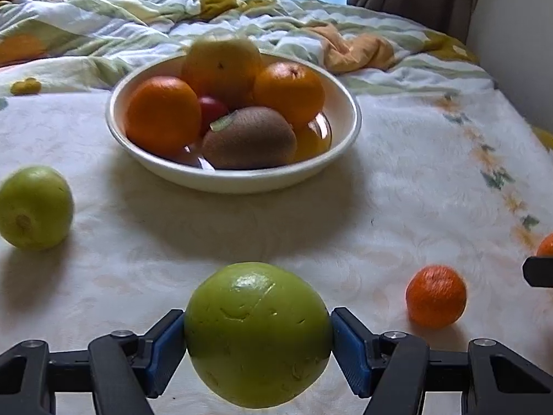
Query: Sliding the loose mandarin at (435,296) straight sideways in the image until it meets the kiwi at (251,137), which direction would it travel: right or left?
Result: Left
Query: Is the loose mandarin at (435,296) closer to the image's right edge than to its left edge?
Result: Yes
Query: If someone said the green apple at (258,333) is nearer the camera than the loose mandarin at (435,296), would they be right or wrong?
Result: Right
